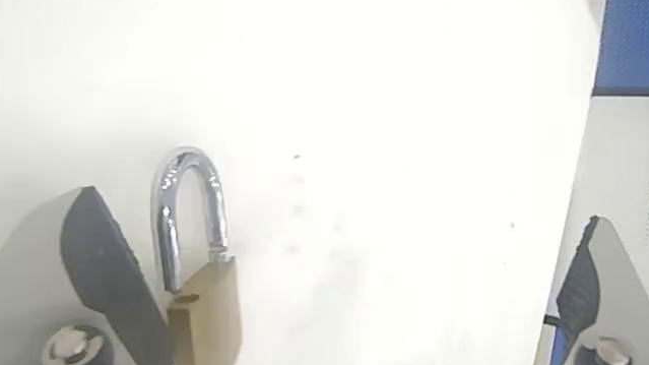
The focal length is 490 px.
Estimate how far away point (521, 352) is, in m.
0.604
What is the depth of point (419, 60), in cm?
27.4
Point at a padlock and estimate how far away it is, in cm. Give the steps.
Position in the image: (203, 315)
Edges: (163, 283), (236, 273)
Size in the image = √((236 − 163)² + (283 − 273)²) = 74 px
Real size ≈ 2.4 cm
Depth = focal length × real size / size in the image = 490 × 2.4 / 74 = 15.9 cm
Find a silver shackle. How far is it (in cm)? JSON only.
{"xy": [171, 173], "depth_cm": 15.1}
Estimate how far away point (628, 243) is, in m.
2.804
